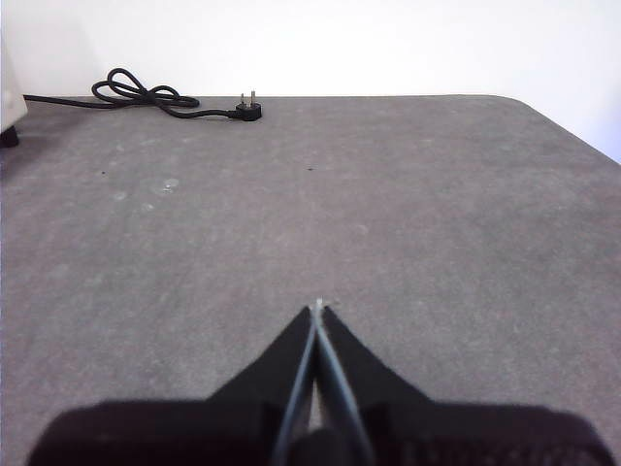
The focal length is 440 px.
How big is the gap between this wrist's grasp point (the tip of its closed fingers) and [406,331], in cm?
17.5

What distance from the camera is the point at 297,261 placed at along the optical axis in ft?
1.16

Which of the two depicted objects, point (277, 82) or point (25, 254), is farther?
point (277, 82)

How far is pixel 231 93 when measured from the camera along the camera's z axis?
0.73m

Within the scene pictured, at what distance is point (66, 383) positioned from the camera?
0.25 metres

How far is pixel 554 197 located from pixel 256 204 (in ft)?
1.01

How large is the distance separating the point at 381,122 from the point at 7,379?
53.6cm

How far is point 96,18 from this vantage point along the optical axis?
2.134 ft

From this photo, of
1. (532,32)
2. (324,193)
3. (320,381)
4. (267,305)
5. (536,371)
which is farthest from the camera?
(532,32)

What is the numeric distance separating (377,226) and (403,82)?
1.438ft

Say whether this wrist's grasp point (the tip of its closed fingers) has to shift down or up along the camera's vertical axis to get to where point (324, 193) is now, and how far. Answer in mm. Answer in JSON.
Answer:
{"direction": "up", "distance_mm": 65}

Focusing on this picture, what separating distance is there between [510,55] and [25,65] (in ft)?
2.56

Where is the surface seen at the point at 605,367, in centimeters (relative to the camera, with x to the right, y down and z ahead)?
(17.9, 8.5, 27.3)

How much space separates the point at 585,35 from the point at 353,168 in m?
0.51

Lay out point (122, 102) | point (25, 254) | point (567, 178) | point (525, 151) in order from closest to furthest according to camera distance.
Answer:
1. point (25, 254)
2. point (567, 178)
3. point (525, 151)
4. point (122, 102)

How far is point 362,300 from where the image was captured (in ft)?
1.04

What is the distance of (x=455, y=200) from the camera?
1.469 ft

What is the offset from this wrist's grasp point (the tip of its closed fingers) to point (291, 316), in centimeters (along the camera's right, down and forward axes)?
(-1.8, 3.3, 16.9)

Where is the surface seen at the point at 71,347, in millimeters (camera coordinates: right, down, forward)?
(-154, 72, 274)

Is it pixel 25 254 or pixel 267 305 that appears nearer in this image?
pixel 267 305

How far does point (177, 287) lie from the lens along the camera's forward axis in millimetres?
323

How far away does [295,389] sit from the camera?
0.09 meters

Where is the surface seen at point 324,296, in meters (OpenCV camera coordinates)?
(0.005, 0.048, 0.320)

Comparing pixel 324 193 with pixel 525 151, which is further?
pixel 525 151

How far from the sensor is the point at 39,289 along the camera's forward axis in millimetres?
316

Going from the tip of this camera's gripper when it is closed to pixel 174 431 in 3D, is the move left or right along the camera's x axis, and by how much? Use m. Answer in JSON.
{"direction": "left", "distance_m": 0.017}

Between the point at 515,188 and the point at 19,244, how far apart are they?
1.556 feet
